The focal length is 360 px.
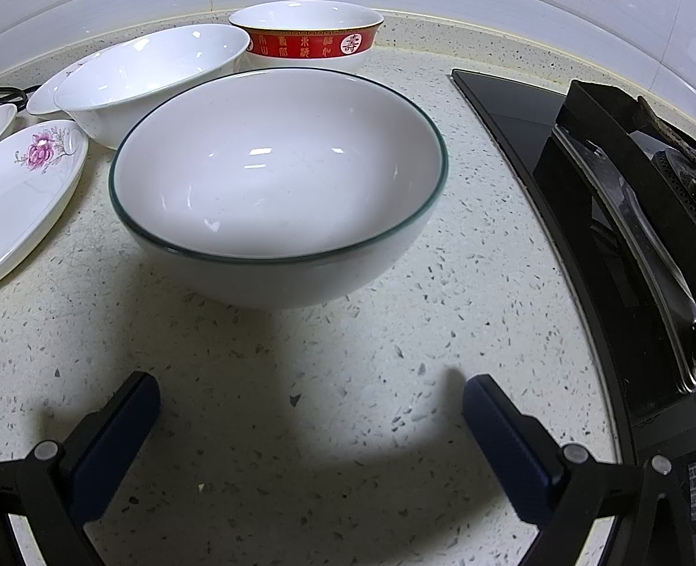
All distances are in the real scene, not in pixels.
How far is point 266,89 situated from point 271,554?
6.93 inches

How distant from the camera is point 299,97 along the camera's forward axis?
0.464ft

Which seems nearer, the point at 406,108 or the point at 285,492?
the point at 285,492

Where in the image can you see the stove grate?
(655, 214)

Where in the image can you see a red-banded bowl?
(306, 37)

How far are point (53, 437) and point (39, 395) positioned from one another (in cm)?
1.9

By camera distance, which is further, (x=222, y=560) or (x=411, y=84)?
(x=411, y=84)

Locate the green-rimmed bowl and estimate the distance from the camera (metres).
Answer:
(277, 185), 0.152 metres

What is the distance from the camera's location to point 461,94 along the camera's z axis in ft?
0.836

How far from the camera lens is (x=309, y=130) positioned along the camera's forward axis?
0.490 ft

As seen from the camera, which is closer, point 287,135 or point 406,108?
point 406,108

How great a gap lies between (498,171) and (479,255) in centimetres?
7.4

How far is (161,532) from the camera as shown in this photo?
8.1cm

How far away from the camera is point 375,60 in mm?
280

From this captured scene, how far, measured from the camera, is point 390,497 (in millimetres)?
97

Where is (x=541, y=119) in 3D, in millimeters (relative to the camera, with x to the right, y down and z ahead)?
(158, -128, 234)

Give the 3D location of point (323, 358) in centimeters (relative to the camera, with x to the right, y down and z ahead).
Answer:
(-0.8, 2.6, 12.2)

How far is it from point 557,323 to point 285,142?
0.478 feet

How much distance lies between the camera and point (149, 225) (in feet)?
0.334

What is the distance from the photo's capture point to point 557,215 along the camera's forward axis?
16.9 cm
